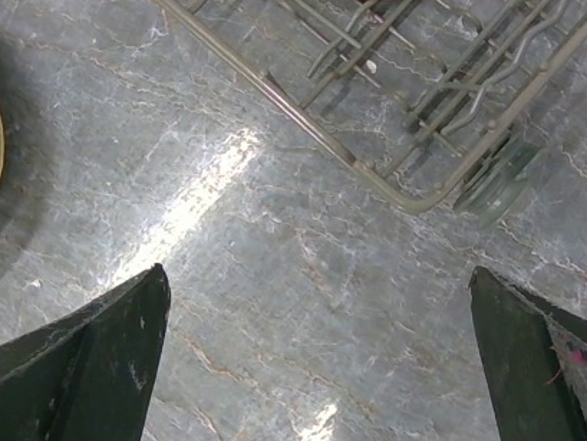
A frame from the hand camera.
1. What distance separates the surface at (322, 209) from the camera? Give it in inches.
12.4 inches
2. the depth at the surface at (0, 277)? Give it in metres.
0.347 metres
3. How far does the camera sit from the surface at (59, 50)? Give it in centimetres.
34.6 centimetres
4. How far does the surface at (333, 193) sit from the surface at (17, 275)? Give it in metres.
0.196 metres
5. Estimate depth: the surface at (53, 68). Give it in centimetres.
34.7 centimetres
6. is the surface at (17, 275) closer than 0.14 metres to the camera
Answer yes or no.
no
